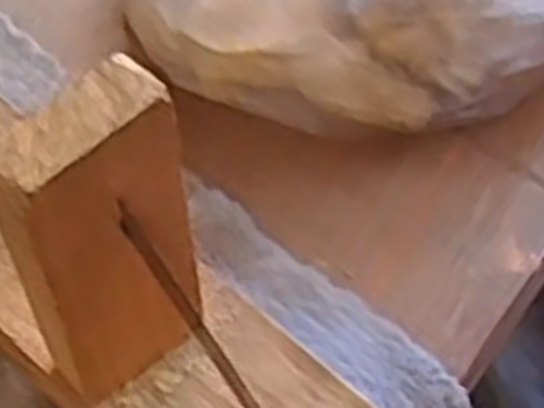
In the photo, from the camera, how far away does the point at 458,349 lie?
37.1 cm

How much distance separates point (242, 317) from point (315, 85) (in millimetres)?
93

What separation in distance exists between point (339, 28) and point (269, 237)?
7.3cm

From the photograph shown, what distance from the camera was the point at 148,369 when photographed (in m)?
0.336

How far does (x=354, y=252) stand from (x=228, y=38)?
0.083 meters

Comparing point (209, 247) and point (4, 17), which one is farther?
point (4, 17)

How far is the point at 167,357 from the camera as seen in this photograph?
33.8 centimetres

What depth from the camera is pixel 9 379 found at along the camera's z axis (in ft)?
1.163

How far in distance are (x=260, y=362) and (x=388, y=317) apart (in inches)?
2.10

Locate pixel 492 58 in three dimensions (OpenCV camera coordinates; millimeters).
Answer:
(73, -48, 408)

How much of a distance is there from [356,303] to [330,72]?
0.079 meters

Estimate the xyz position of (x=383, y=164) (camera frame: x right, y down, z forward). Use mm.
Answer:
(38, -13, 412)

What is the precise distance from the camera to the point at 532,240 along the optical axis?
39.6 centimetres

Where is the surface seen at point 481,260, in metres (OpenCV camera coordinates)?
(0.067, 0.018, 0.389)

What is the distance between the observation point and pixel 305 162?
413mm

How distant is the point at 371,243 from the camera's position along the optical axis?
0.393m

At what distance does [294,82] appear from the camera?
1.324 feet

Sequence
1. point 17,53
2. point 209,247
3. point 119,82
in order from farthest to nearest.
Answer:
point 17,53
point 209,247
point 119,82

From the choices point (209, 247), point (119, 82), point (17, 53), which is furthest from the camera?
point (17, 53)

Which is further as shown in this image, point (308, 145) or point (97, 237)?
point (308, 145)

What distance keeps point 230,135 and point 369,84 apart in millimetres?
50

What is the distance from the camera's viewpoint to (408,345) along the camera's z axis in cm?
36.4

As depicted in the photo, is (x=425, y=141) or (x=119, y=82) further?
(x=425, y=141)
